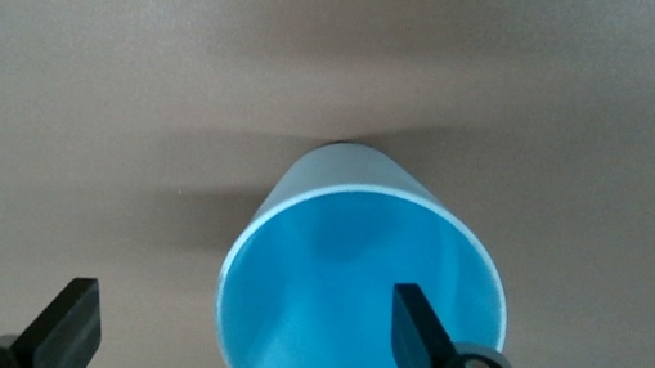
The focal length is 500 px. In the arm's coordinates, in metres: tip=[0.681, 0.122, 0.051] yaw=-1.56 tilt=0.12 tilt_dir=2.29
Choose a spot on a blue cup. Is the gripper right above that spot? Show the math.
Blue cup: pixel (346, 228)
Spot straight below the gripper: (246, 306)
Offset right in the picture ≈ 0.035 m
Offset up in the picture ≈ 0.007 m
Picture right, in the arm's axes = (cos(yaw), sin(yaw)) = (cos(-1.56), sin(-1.56)) = (0.011, -1.000)
Picture up, in the arm's axes = (-sin(yaw), cos(yaw)) = (1.000, 0.011)
Move = offset right × picture right + offset up × picture up = 0.035 × (0.011, -1.000) + 0.007 × (1.000, 0.011) = (0.007, -0.035) m
New position = tip + move = (0.681, 0.122) + (0.007, -0.035) = (0.688, 0.087) m
Distance to move = √(0.007² + (-0.035)²) = 0.036 m
Lined up (within 0.02 m)? 0.036 ≥ 0.02, so no
